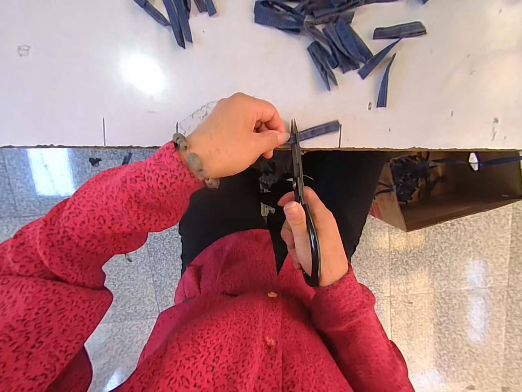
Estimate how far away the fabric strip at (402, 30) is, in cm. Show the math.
Edges: (372, 36), (425, 27)
Physical size ≈ 6.1 cm
Size in pixels = √((425 − 372)² + (36 − 27)²) = 54 px
Focal length ≈ 220 px
Depth = focal length × physical size ÷ size in pixels = 220 × 6.1 ÷ 54 = 24.9 cm
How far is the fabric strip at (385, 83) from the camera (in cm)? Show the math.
Edges: (393, 54), (383, 107)
Physical size ≈ 6.4 cm
Size in pixels = √((393 − 383)² + (107 − 54)²) = 54 px
Depth = focal length × physical size ÷ size in pixels = 220 × 6.4 ÷ 54 = 26.1 cm
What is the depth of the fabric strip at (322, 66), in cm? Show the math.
Edges: (312, 41), (335, 86)
Physical size ≈ 5.8 cm
Size in pixels = √((335 − 312)² + (86 − 41)²) = 51 px
Depth = focal length × physical size ÷ size in pixels = 220 × 5.8 ÷ 51 = 25.0 cm
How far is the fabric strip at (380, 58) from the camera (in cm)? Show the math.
Edges: (400, 37), (360, 77)
Physical size ≈ 6.6 cm
Size in pixels = √((400 − 360)² + (77 − 37)²) = 57 px
Depth = focal length × physical size ÷ size in pixels = 220 × 6.6 ÷ 57 = 25.5 cm
